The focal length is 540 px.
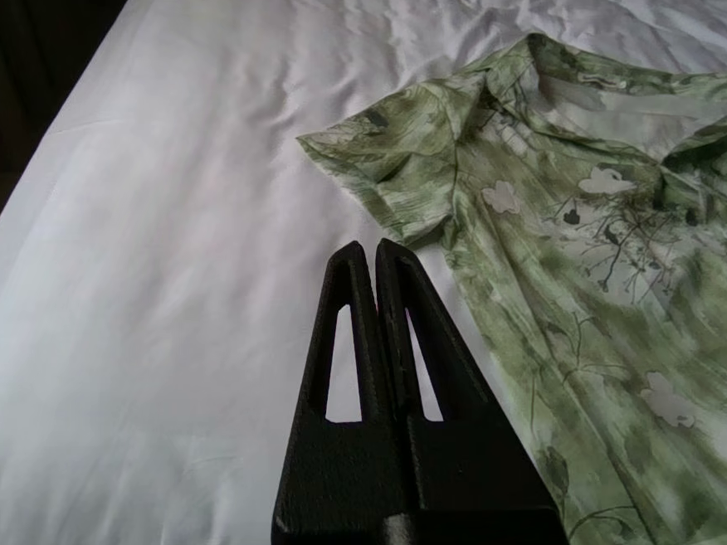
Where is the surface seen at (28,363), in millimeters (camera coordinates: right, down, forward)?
(-208, 57, 316)

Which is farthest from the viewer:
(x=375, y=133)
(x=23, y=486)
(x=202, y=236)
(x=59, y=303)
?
(x=375, y=133)

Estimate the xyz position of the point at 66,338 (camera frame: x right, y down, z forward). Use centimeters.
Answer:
(-19.2, 4.2, 33.1)

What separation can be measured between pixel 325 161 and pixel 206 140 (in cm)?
11.4

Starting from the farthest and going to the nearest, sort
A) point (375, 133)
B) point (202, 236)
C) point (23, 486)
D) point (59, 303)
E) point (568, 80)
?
1. point (568, 80)
2. point (375, 133)
3. point (202, 236)
4. point (59, 303)
5. point (23, 486)

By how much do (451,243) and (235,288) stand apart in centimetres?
18.6

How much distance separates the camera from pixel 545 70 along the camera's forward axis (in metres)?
0.677

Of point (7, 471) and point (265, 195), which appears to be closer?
point (7, 471)

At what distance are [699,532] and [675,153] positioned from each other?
1.250 feet

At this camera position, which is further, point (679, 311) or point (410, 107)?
point (410, 107)

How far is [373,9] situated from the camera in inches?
28.97

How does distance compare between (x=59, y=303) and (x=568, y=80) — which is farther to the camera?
(x=568, y=80)

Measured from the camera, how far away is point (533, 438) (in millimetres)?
357

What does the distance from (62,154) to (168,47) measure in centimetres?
22.1

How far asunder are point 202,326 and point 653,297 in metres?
0.355

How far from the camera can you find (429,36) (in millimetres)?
714

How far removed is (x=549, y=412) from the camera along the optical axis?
36.4 cm

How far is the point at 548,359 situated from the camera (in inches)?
15.18

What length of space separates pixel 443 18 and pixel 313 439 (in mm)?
763

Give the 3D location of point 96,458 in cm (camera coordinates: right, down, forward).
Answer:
(-15.2, 10.6, 29.0)

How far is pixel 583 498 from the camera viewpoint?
342mm

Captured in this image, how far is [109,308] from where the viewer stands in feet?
1.154

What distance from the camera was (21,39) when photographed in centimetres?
134.8
